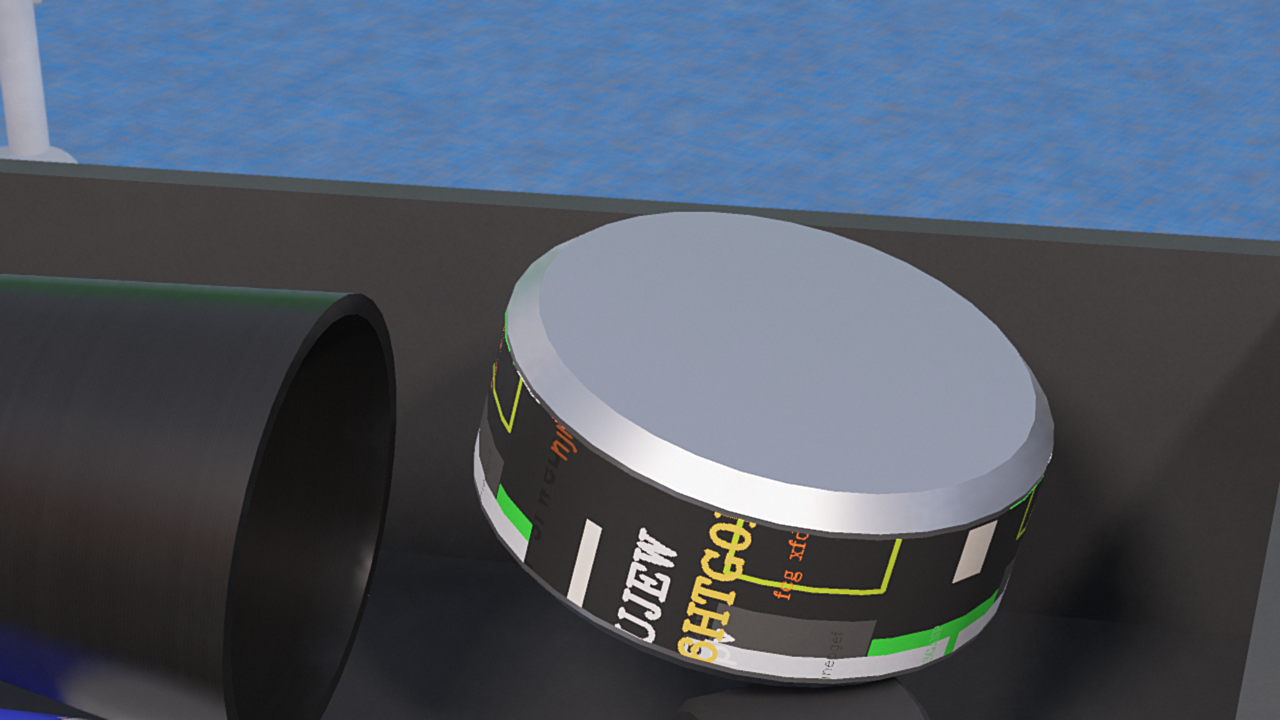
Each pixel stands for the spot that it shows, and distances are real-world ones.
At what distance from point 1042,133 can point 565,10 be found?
2.578 ft

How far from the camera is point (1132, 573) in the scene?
535 millimetres

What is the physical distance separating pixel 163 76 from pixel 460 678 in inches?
130.99

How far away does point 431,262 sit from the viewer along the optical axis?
549mm

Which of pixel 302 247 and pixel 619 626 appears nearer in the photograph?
pixel 619 626

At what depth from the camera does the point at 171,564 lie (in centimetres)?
39.9

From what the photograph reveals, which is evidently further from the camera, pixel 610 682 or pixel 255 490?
pixel 610 682

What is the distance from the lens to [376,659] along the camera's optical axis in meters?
0.536

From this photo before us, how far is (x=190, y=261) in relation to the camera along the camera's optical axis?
0.562 metres

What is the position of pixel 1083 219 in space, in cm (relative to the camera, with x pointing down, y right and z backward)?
(-14.9, 47.2, -321.6)

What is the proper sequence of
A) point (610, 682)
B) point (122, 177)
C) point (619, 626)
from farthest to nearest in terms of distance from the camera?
point (122, 177)
point (610, 682)
point (619, 626)

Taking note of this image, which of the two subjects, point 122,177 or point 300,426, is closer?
point 300,426

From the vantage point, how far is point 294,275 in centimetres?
55.7

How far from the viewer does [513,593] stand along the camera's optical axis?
55.8 cm

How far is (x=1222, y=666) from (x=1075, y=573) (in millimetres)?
31

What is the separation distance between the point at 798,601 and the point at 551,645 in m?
0.118

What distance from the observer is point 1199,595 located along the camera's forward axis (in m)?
0.534

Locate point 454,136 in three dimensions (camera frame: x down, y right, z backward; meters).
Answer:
(-0.261, -0.217, -3.533)

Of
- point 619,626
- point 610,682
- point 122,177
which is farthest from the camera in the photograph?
point 122,177

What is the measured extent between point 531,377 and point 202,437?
0.188 ft

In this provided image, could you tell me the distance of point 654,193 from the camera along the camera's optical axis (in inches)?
131.24

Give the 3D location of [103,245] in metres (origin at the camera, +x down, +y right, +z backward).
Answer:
(-0.021, -0.100, -0.566)

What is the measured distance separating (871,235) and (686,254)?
0.201 ft
